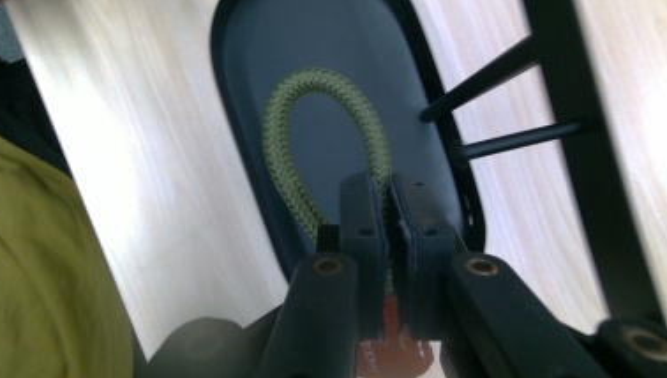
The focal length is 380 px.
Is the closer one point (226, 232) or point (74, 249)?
point (226, 232)

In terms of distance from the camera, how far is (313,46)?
0.978 ft

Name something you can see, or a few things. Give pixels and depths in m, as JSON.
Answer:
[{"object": "yellow-green sleeve", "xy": [36, 279], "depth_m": 0.322}, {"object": "tray", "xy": [327, 43], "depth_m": 0.298}]

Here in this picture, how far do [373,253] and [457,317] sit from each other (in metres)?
0.020

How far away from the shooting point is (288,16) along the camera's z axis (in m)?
0.297

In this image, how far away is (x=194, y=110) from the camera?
29.9 centimetres

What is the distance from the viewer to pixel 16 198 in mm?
330

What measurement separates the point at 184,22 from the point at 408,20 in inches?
6.83

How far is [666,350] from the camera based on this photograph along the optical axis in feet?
0.172

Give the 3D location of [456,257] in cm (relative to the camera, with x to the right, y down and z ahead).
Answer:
(2.4, 1.3, 7.4)

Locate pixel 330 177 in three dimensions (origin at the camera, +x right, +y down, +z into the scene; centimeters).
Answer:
(-0.2, -0.9, 30.3)

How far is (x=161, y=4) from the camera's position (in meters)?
0.295

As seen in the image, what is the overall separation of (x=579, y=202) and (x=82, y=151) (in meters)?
0.327

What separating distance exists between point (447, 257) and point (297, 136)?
23.7 centimetres

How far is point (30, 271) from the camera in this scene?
322 mm

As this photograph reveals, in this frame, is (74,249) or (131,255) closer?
(131,255)

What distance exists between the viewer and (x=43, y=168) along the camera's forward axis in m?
0.360
